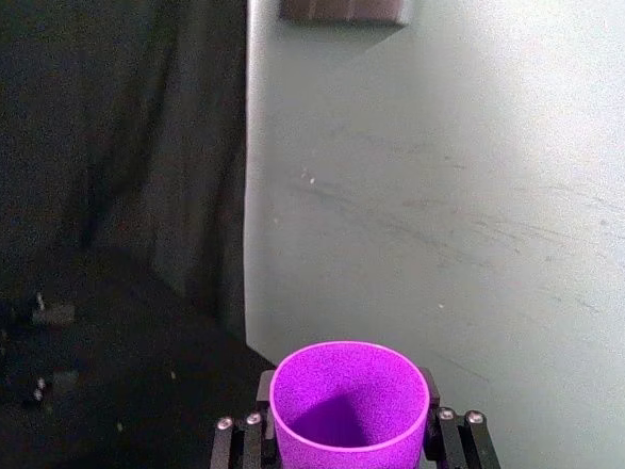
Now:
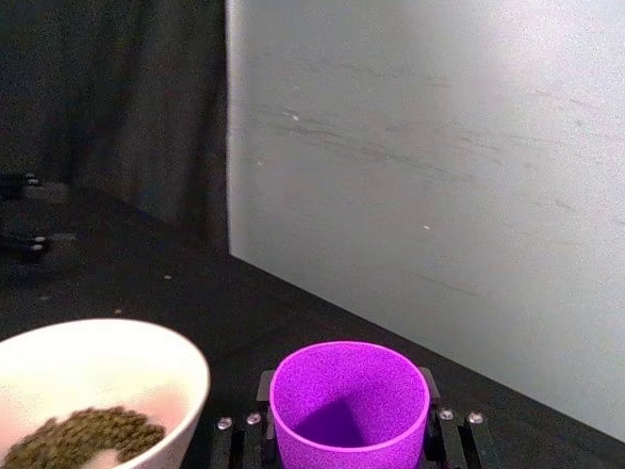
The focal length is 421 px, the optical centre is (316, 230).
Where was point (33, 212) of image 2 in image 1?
[49, 280]
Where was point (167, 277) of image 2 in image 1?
[172, 376]
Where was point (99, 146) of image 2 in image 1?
[118, 203]
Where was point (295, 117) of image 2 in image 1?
[312, 180]
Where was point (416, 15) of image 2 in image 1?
[437, 93]
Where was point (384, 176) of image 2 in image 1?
[399, 249]
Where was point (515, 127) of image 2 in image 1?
[537, 218]
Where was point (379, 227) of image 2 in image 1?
[392, 299]
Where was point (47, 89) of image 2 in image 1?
[70, 152]
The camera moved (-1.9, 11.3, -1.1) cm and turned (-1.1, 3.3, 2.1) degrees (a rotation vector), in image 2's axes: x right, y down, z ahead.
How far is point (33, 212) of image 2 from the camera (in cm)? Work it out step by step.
In image 1: (49, 280)
Lens distortion: small
Corrected for the turn = (49, 280) rotated by (1.1, -3.3, -2.1) degrees = (16, 284)
Disparity in y = 284 - 212 = 72 px
Pixels from centre = 284 - 230 = 54 px
Depth = (focal length * move down - pixels from centre * move ahead) / disparity = (421 * 11.3 - 54 * (-1.1)) / 72 = (4757.3 - (-59.4)) / 72 = 4816.7 / 72 = 66.9 cm
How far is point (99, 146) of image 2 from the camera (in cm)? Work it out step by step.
In image 1: (118, 203)
Lens distortion: small
Corrected for the turn = (118, 203) rotated by (1.1, -3.3, -2.1) degrees = (86, 202)
Disparity in y = 202 - 146 = 56 px
Pixels from centre = 202 - 230 = -28 px
Depth = (focal length * move down - pixels from centre * move ahead) / disparity = (421 * 11.3 - (-28) * (-1.1)) / 56 = (4757.3 - 30.8) / 56 = 4726.5 / 56 = 84.4 cm
